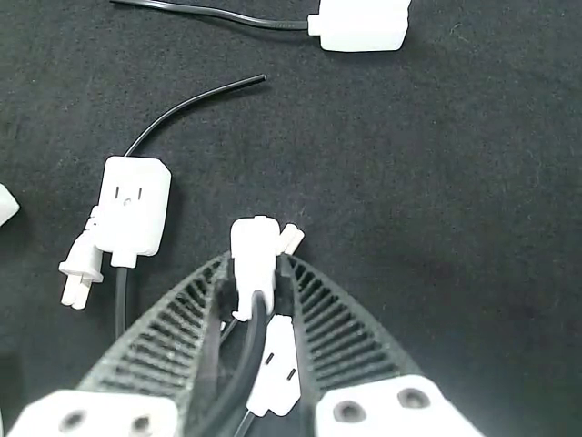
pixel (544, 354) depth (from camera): 194 mm
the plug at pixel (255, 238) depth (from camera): 131 mm
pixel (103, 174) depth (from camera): 235 mm
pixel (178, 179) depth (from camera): 231 mm
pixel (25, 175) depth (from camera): 238 mm
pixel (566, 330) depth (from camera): 196 mm
